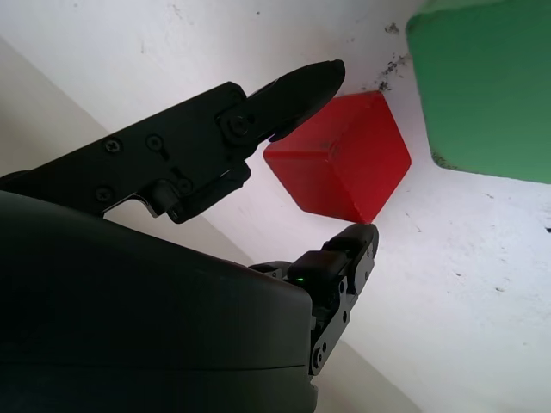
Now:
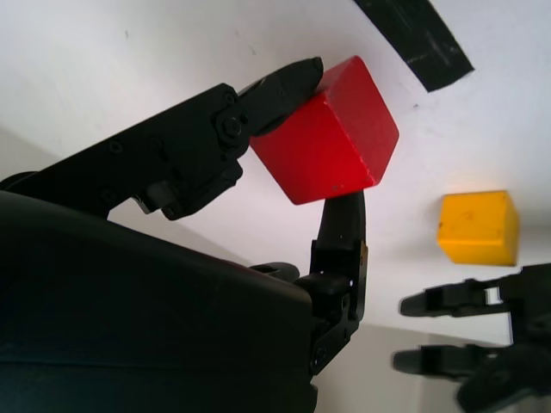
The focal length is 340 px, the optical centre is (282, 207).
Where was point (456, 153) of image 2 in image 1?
out of view
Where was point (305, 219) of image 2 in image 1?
[422, 343]
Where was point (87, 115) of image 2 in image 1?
[238, 199]
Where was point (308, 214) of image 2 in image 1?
[428, 342]
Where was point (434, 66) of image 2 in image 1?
out of view
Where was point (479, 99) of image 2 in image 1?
out of view
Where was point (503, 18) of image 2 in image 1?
out of view
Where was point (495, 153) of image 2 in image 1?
out of view
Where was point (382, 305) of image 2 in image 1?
out of view
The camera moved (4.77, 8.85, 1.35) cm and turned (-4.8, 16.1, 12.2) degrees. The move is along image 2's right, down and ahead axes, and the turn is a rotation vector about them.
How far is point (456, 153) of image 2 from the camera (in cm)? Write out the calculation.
Match in image 1: out of view, so can't triangulate
Depth by eye: about 25.1 cm
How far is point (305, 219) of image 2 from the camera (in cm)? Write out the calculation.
Match in image 1: (422, 343)
Lens distortion: small
Corrected for the turn = (422, 343) rotated by (4.8, -16.1, -12.2) degrees = (337, 282)
Shift in y = 282 - 219 = 63 px
Pixels from centre = 282 - 207 = 75 px
Depth = (focal length * move down - pixels from centre * move ahead) / shift = (340 * 8.85 - 75 * 1.35) / 63 = (3009 - 101.25) / 63 = 2907.75 / 63 = 46.2 cm
